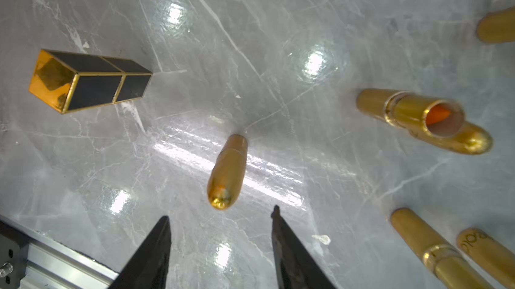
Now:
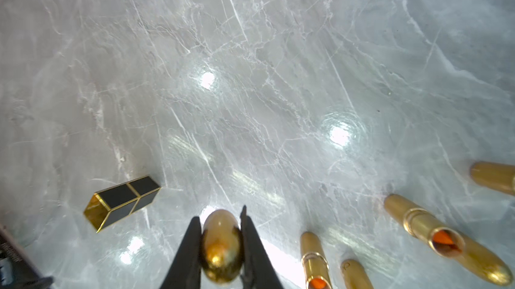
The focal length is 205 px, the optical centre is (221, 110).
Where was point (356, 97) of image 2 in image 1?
out of view
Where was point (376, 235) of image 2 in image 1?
[460, 73]
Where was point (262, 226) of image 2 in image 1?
[305, 94]
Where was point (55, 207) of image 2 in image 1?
[0, 134]
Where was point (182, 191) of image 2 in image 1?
[185, 72]
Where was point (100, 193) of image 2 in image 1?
[53, 53]
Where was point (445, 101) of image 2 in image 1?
out of view
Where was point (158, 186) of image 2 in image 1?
[148, 71]
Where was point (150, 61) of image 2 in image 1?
out of view
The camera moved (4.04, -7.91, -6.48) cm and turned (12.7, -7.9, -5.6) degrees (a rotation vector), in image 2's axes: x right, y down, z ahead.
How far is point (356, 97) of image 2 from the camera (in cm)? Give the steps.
Same point in image 1: out of view, so can't triangulate
Depth ~ 18.8 cm
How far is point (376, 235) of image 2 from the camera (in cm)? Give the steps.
Same point in image 1: (460, 73)
Lens distortion: small, but non-square pixels can throw off triangulation
Depth ~ 17.6 cm
